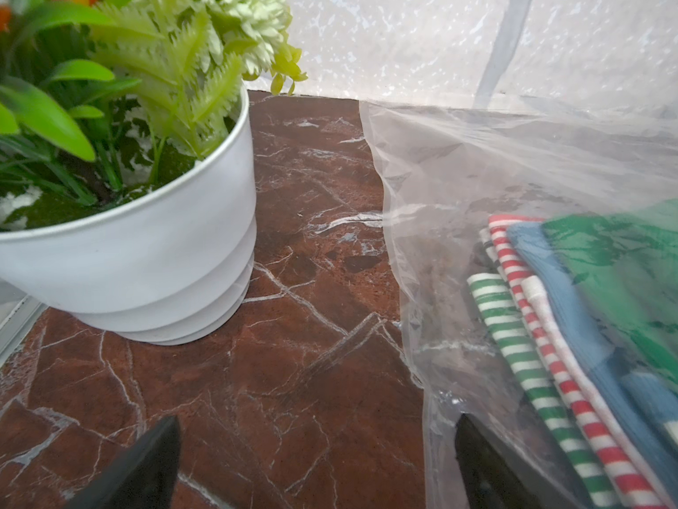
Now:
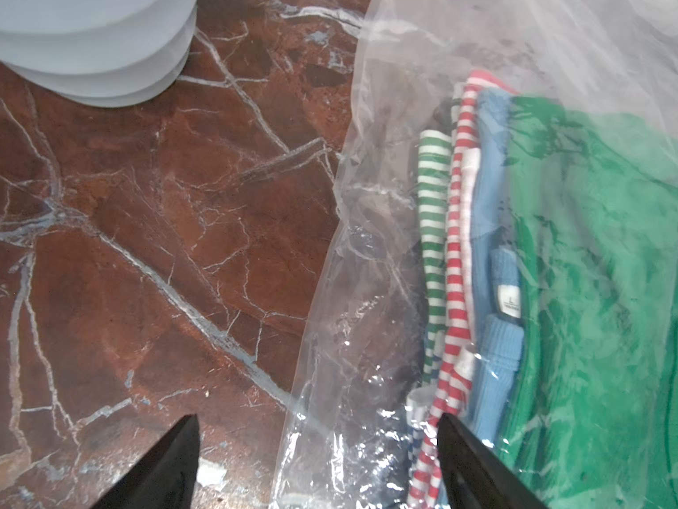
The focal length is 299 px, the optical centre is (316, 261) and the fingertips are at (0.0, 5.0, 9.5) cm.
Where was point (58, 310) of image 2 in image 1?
out of view
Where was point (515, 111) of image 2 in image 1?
[554, 234]
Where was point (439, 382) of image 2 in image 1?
out of view
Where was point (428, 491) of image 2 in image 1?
out of view
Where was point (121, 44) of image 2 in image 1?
[201, 291]
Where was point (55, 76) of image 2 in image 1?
[150, 331]
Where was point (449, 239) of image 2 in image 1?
[558, 378]
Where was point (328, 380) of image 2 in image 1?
out of view
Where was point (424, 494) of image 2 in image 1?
out of view
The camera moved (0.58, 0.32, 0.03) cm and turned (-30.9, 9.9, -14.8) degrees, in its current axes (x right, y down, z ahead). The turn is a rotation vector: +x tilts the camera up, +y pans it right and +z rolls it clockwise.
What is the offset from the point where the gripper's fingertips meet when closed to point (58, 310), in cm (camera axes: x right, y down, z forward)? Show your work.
In image 1: out of view, so can't triangulate
Estimated depth ≈ 15.0 cm
Right of the camera ≈ -13.0 cm
Down from the camera ≈ 2.3 cm
From the fingertips = (right, down, depth) - fingertips = (-13.0, 2.3, 15.0) - (0.0, 5.0, 9.5) = (-13.0, -2.7, 5.5) cm
Between the fingers? no
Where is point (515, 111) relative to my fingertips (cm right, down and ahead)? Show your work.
In image 1: (554, 234)
Lens distortion: small, but non-square pixels can throw off triangulation
Estimated depth ≈ 16.4 cm
Right of the camera ≈ 11.0 cm
Down from the camera ≈ -7.7 cm
From the fingertips = (right, down, depth) - fingertips = (11.0, -7.7, 16.4) - (0.0, 5.0, 9.5) = (11.0, -12.7, 6.9) cm
Between the fingers? no
